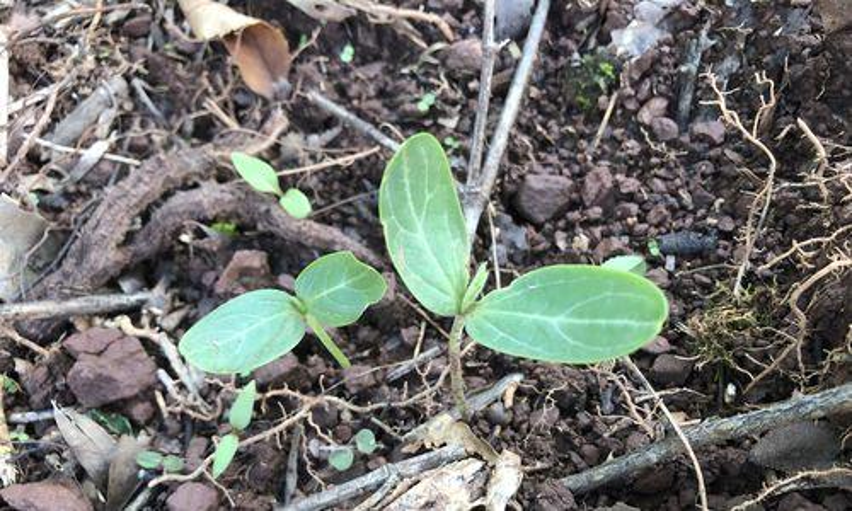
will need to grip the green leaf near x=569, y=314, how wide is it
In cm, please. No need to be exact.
2 cm
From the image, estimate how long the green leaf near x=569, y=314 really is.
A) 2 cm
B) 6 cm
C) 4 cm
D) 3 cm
C)
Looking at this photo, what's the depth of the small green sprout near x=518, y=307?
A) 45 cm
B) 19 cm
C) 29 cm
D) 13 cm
C)
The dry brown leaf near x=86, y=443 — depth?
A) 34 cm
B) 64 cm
A)
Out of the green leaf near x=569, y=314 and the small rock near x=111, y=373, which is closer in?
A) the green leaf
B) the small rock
A)
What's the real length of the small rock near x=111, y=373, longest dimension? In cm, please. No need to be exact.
2 cm
